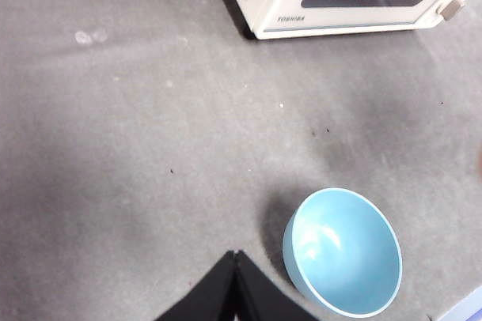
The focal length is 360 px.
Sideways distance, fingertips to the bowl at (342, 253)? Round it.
right: 11 cm
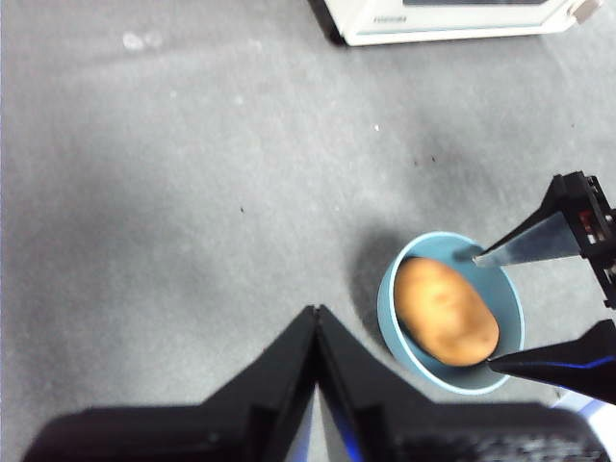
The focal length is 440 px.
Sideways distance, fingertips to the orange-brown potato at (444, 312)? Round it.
right: 10 cm
